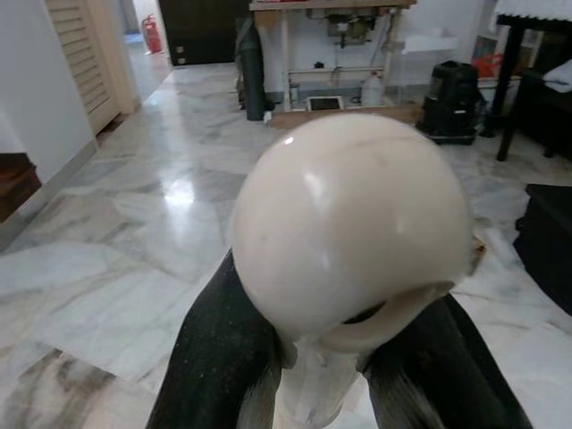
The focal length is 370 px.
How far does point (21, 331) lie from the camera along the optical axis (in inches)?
40.90

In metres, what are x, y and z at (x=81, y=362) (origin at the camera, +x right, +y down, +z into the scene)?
(-0.545, 0.394, 0.950)

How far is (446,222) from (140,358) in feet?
3.457

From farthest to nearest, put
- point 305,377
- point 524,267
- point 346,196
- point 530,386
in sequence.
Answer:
1. point 524,267
2. point 530,386
3. point 305,377
4. point 346,196

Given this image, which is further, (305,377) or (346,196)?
(305,377)

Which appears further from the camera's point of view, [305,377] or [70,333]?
[70,333]

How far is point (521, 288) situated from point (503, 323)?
0.180 metres

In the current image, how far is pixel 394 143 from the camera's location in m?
0.063

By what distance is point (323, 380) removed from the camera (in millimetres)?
88

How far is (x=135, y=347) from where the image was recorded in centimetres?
97.8

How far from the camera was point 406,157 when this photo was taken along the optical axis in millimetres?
61

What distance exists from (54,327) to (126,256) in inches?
12.59

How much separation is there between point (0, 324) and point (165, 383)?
132.5cm

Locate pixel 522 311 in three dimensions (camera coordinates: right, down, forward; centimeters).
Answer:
(65.1, 27.8, 101.3)

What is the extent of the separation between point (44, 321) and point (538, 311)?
141.9 cm

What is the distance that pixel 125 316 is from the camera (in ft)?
3.500

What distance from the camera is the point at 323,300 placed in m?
0.061

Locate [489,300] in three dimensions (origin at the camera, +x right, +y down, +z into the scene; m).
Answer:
(0.581, 0.257, 1.053)

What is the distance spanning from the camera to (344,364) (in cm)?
8.0

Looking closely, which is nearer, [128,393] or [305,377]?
[305,377]

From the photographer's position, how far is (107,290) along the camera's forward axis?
45.73 inches

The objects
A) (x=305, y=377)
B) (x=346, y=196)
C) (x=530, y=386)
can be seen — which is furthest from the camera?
(x=530, y=386)

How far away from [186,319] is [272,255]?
2.4 cm
